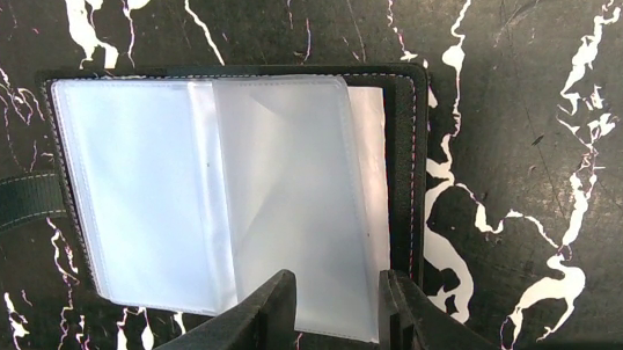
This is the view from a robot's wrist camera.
- Is the black strap on the gripper's right or left side?
= left
- Along the tool's pointing axis, how far past the tip is the black strap (cm)? Just the number.
= 5.6
